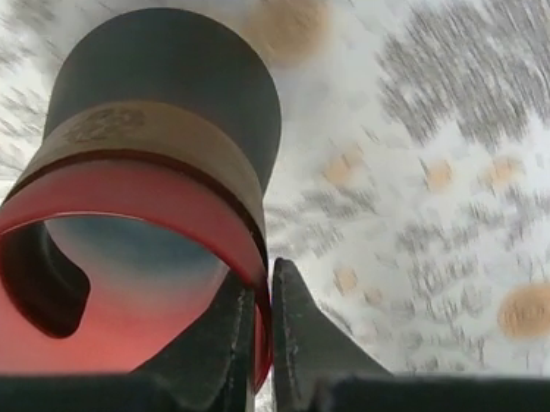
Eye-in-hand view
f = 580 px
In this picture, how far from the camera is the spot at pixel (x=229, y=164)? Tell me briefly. 15.6 centimetres.
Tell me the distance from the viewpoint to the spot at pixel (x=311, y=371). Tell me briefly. Somewhere near 7.8 centimetres.
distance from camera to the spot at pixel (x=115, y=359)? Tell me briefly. Somewhere near 16.6 centimetres.
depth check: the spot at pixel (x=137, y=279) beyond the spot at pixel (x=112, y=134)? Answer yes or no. Yes
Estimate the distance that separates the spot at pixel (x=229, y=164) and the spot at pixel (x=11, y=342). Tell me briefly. Somewhere around 7.4 centimetres.
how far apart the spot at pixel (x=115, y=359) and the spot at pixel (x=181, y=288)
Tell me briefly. My estimate is 2.8 centimetres.
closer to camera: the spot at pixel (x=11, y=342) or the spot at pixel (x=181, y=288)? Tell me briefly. The closer one is the spot at pixel (x=11, y=342).
